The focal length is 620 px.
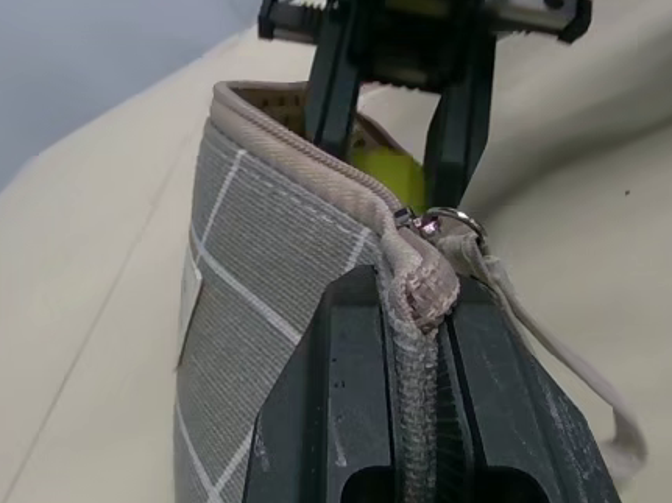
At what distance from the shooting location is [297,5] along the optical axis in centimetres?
20.9

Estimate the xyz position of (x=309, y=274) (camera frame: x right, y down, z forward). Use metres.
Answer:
(-0.005, 0.005, 0.119)

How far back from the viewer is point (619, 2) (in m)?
0.295

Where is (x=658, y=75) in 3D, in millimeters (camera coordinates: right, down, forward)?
(125, -68, 236)

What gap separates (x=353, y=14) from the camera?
188 mm

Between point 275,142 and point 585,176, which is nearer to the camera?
point 275,142

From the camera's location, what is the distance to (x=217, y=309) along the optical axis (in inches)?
6.19

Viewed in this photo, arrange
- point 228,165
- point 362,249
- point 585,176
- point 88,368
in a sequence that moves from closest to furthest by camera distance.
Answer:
point 362,249
point 228,165
point 585,176
point 88,368

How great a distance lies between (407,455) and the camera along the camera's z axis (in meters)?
0.066

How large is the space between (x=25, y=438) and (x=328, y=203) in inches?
11.12

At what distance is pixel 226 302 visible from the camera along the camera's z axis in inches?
5.99

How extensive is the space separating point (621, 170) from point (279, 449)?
18.5 centimetres

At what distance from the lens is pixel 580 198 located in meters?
0.210

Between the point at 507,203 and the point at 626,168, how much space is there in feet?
0.136

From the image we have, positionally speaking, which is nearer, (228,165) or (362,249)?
(362,249)

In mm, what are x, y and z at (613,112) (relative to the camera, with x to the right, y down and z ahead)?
(106, -53, 234)

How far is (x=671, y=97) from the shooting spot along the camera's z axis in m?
0.224

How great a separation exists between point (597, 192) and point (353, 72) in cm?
9.2

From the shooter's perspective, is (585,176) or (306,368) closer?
(306,368)

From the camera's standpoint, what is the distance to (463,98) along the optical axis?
19.3 cm

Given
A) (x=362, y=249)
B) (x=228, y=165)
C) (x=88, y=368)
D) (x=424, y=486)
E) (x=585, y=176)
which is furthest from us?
(x=88, y=368)

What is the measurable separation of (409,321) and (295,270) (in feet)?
0.174

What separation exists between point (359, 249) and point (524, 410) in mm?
44
